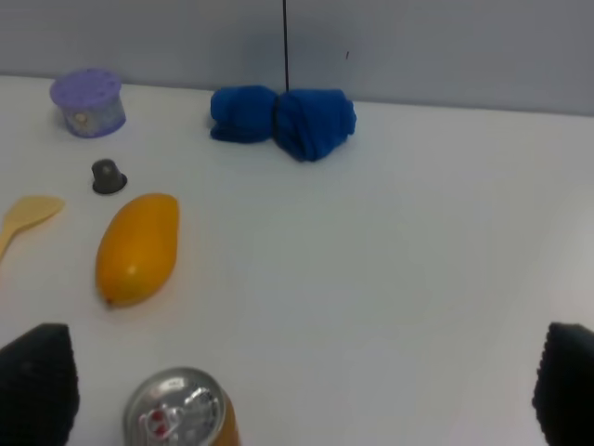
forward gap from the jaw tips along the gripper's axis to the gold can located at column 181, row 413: 0.161 metres
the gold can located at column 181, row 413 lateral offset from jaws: left 0.065 metres
